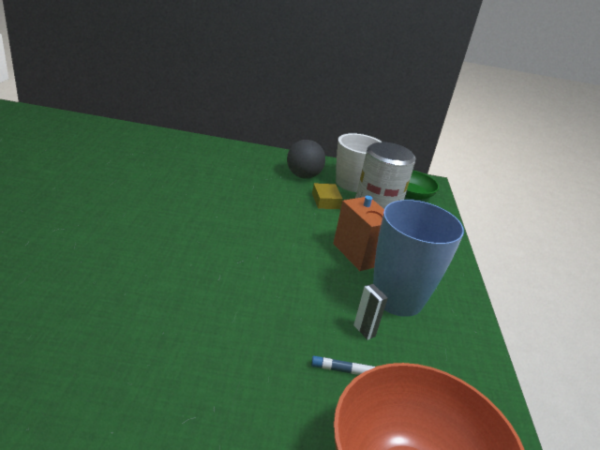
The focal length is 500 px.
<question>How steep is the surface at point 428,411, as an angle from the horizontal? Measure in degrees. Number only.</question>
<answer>53</answer>
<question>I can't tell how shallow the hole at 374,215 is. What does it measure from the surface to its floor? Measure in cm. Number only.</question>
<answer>0.3</answer>
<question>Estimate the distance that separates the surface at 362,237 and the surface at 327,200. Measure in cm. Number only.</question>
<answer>15.1</answer>
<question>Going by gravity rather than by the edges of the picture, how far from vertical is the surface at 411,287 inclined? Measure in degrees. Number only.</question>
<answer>8</answer>
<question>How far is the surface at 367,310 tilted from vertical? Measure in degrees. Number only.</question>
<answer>0</answer>
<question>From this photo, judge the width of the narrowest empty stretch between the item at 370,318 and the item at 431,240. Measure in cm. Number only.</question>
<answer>3.0</answer>
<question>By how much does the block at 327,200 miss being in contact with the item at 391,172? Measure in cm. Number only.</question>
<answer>2.0</answer>
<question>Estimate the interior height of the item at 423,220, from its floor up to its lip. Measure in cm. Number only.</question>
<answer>11.3</answer>
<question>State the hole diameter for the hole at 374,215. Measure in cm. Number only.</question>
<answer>2.2</answer>
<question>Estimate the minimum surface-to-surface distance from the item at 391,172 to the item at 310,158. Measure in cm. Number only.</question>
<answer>8.2</answer>
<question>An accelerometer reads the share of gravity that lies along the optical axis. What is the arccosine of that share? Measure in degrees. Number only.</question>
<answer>58</answer>
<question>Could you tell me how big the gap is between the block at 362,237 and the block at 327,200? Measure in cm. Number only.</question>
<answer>8.1</answer>
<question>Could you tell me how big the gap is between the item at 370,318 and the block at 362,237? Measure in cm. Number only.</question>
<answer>9.9</answer>
